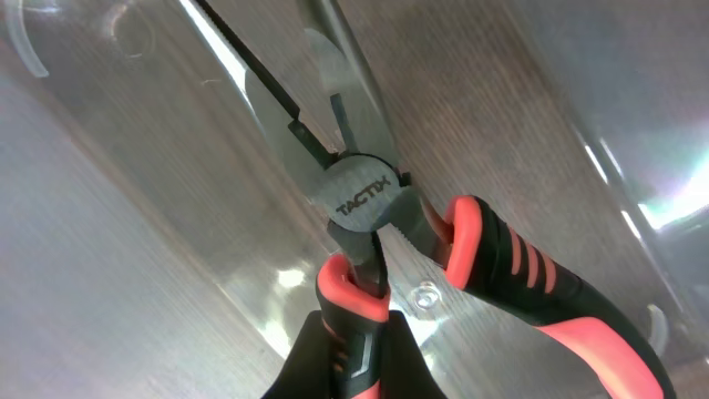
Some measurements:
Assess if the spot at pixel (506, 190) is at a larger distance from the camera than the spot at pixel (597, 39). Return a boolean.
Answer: True
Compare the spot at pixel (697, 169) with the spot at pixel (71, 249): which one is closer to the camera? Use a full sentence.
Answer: Between the spot at pixel (697, 169) and the spot at pixel (71, 249), the one that comes first in depth is the spot at pixel (697, 169).
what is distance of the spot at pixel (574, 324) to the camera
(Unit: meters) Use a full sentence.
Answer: The spot at pixel (574, 324) is at a depth of 0.072m.
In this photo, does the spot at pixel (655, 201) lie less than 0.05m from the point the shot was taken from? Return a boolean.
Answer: False
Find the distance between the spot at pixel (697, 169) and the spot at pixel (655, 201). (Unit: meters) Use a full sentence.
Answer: Measured point to point, the spot at pixel (697, 169) and the spot at pixel (655, 201) are 0.015m apart.
